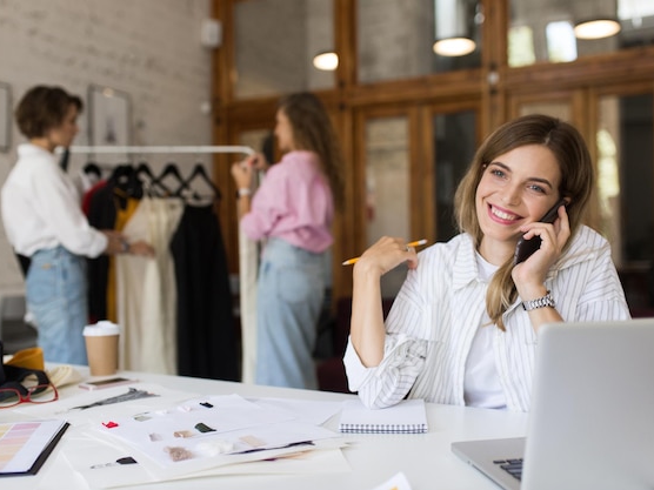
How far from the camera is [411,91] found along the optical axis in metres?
5.10

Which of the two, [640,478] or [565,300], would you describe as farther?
[565,300]

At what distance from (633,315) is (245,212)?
1859 mm

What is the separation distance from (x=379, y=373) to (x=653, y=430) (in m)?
0.66

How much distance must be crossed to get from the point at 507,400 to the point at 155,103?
13.9 feet

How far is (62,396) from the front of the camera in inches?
63.4

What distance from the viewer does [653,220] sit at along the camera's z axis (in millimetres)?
4461

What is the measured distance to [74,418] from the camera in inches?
55.3

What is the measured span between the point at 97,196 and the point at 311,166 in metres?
1.15

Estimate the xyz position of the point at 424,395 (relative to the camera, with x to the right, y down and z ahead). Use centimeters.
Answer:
(22, 34, 161)

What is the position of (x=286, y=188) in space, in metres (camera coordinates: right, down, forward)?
(-0.18, -0.25, 3.24)

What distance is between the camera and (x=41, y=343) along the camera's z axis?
10.4 ft

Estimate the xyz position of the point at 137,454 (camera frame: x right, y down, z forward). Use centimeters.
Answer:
(-30, 33, 114)

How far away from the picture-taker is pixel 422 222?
5107mm

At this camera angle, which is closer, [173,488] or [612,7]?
[173,488]

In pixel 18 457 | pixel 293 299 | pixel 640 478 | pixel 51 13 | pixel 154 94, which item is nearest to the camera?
pixel 640 478

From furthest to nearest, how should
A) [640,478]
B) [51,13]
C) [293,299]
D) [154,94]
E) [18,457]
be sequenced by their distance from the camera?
[154,94], [51,13], [293,299], [18,457], [640,478]

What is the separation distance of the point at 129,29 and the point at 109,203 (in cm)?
193

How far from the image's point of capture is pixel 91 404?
1.52m

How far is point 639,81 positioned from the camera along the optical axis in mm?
4462

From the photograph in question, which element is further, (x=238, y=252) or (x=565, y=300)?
(x=238, y=252)

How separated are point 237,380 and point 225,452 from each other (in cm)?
273

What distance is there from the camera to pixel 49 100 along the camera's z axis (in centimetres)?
316
